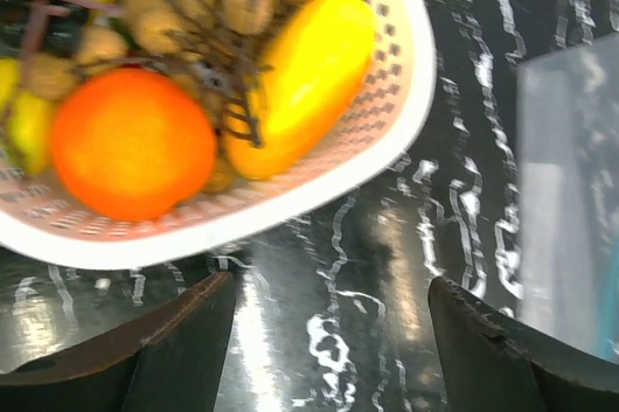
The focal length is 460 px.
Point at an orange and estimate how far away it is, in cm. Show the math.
Pixel: (132, 139)
Edges: (66, 186), (195, 102)
Span in the image = √((195 − 66)² + (186 − 102)²) = 154 px
Physical span ≈ 7.2 cm
Depth = focal length × physical span ÷ span in the image = 460 × 7.2 ÷ 154 = 21.5 cm
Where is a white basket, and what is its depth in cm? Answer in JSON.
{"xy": [39, 221], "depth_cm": 19.1}
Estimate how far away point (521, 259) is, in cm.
38.3
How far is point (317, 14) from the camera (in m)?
0.240
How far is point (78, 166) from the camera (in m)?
0.205
